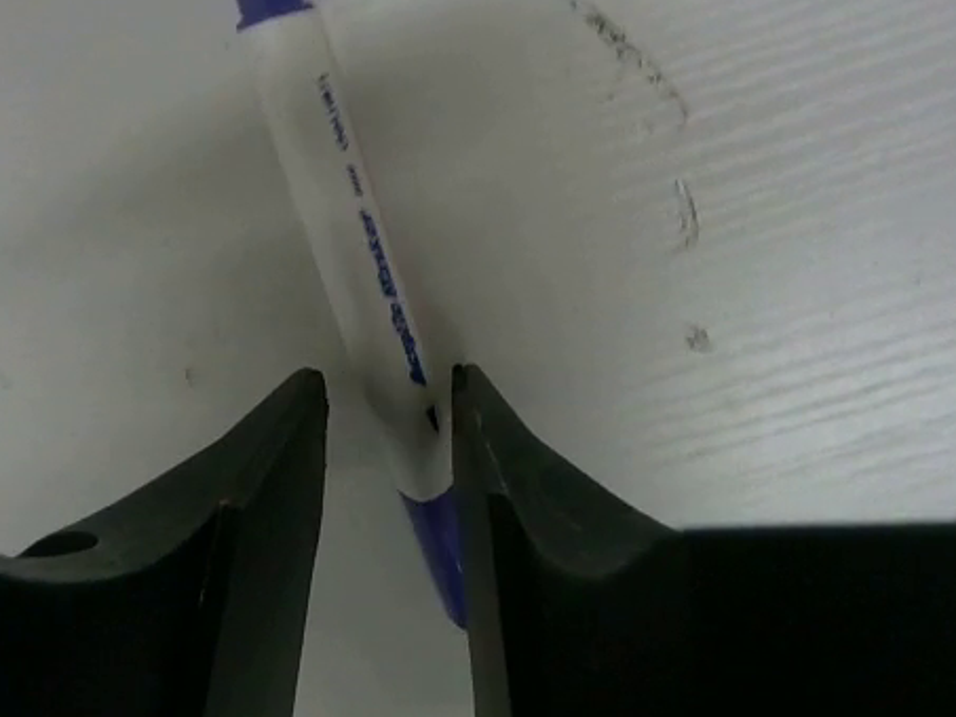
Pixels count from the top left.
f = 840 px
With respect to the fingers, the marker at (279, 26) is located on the left.
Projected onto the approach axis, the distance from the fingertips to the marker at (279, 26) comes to 3.5 cm.
